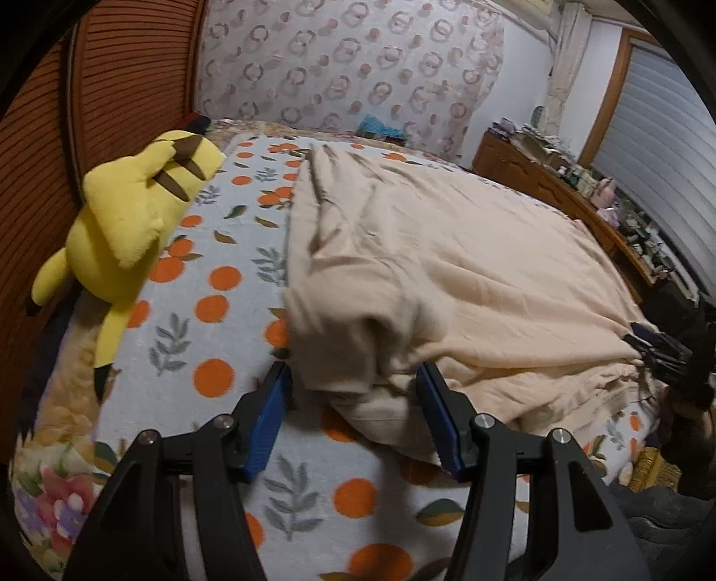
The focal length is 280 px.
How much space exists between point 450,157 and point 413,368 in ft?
7.80

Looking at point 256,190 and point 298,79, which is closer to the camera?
point 256,190

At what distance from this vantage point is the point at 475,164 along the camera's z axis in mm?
2054

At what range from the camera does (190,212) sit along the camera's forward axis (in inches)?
7.32

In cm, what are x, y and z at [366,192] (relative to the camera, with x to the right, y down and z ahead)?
(0.9, -9.2, 23.1)

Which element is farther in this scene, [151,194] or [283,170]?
[151,194]

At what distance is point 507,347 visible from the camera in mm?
147

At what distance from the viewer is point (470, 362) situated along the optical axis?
0.443ft

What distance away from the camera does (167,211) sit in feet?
1.21

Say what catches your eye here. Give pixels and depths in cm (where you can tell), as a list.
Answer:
- orange-print sheet (202, 358): 11.6 cm
- yellow plush toy (134, 219): 27.7 cm
- louvered wooden door (125, 81)
- beige shirt (470, 268): 18.8 cm

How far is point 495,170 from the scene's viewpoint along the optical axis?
181.4cm

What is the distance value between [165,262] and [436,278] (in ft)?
0.58

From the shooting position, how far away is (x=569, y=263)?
28.0cm

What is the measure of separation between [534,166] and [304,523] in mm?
2036

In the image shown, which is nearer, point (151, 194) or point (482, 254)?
point (482, 254)

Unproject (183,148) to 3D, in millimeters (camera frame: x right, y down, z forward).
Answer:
(-309, -268, 371)

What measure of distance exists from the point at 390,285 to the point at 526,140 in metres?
2.13

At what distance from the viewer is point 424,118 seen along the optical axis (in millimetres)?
1760
